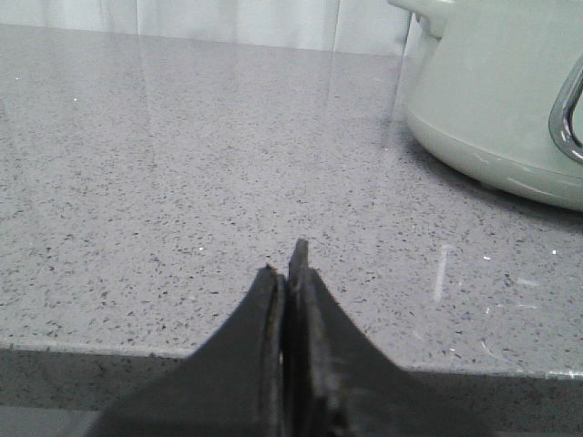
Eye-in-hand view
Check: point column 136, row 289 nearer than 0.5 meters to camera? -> Yep
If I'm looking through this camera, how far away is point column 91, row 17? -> 0.727 meters
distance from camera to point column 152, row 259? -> 0.230 meters
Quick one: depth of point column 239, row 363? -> 0.070 meters
